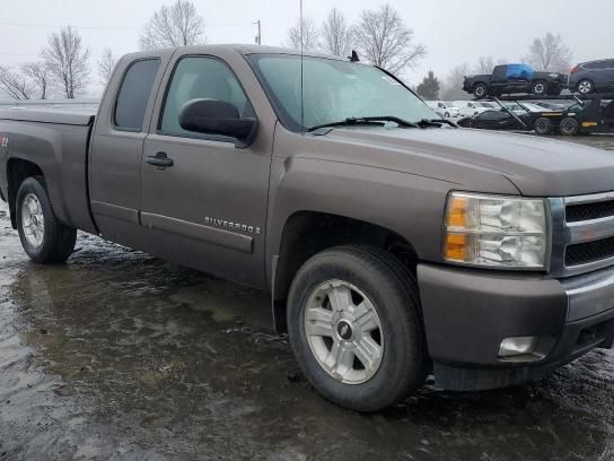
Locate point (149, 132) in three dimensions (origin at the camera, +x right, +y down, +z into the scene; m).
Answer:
(-1.06, -0.66, 4.02)

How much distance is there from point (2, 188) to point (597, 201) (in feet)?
17.0

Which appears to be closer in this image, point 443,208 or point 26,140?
point 443,208

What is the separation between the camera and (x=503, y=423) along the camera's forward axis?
2763mm

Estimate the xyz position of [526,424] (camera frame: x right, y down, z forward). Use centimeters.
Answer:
(103, 91, 275)

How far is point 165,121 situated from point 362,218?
1.87 meters

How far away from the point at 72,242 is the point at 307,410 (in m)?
3.38

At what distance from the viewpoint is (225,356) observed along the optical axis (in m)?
3.50

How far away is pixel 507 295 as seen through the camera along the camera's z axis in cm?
230

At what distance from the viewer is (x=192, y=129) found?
10.4 ft

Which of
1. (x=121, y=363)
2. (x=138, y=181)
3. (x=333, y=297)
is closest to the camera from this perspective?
(x=333, y=297)

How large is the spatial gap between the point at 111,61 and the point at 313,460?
7692cm

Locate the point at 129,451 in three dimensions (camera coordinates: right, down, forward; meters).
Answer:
(-0.76, 0.94, 2.54)

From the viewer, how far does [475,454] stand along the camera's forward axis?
2.51 m

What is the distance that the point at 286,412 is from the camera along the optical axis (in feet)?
9.35

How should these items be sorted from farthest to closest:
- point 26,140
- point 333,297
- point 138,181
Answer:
point 26,140, point 138,181, point 333,297

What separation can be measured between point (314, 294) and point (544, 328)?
1.10 m

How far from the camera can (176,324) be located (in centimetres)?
400

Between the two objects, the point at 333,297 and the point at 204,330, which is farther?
the point at 204,330

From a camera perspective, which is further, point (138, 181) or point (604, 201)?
point (138, 181)

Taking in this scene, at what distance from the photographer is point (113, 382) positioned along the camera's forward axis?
10.4ft

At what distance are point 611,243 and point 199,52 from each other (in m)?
2.70

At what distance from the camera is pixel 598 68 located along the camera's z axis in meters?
23.6
